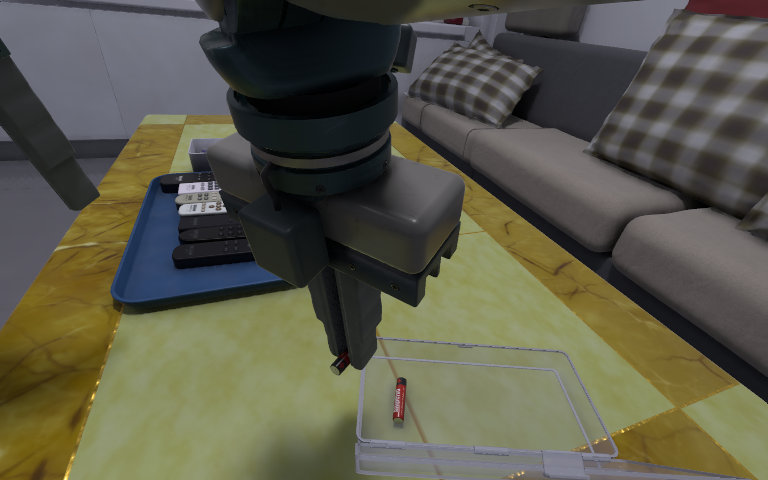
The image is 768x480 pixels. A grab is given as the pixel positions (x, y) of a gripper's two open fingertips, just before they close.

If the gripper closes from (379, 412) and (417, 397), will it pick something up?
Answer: Yes

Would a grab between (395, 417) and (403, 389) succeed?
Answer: No

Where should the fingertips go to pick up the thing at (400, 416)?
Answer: [[383, 400], [415, 405]]

